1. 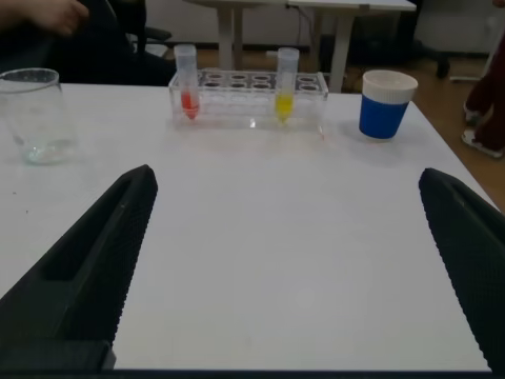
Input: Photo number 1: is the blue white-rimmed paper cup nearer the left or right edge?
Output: right
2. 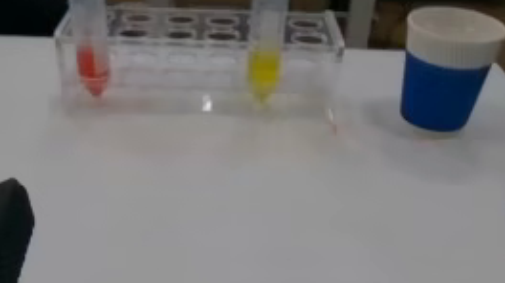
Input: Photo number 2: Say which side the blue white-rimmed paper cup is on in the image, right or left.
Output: right
